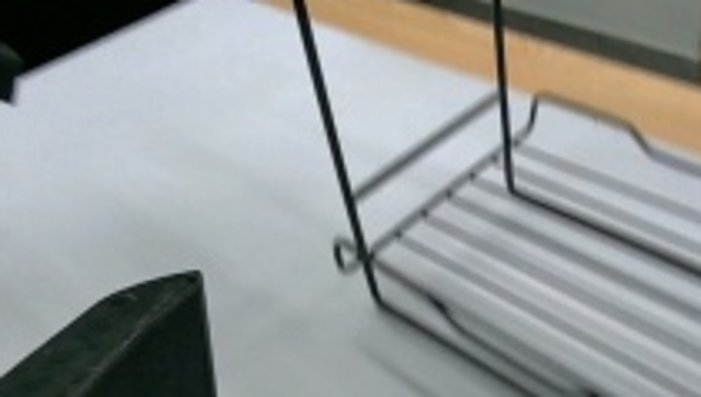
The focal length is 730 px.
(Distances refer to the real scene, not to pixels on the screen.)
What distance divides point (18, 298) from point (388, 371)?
0.211 m

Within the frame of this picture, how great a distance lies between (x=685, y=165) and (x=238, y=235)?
0.252 meters

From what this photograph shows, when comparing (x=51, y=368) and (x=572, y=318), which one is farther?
(x=572, y=318)

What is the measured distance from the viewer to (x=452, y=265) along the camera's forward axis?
0.362m

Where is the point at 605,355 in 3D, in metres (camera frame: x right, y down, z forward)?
(0.111, 0.068, 0.299)

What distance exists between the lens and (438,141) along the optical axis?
1.337ft

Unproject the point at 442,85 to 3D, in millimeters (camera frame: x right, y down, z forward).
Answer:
(64, -78, 501)

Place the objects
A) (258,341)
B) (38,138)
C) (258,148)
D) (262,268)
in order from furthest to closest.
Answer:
(38,138)
(258,148)
(262,268)
(258,341)

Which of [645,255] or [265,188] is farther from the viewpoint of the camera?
[265,188]

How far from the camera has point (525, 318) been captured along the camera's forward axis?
12.79 inches

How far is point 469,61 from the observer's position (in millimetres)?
557

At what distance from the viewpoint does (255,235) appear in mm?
413

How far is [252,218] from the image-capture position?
426mm

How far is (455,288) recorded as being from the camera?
0.349 metres

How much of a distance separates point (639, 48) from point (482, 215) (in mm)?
1336

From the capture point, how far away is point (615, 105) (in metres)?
0.477

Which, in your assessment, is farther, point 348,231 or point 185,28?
point 185,28

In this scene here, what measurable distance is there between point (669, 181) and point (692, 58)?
1264 millimetres

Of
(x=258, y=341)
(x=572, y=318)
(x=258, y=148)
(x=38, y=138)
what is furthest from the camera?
(x=38, y=138)

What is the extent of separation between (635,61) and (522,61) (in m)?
1.159

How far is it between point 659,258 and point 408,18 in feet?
1.208

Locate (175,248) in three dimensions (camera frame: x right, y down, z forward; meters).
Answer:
(-0.094, 0.028, 0.418)

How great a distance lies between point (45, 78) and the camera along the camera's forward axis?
620 mm
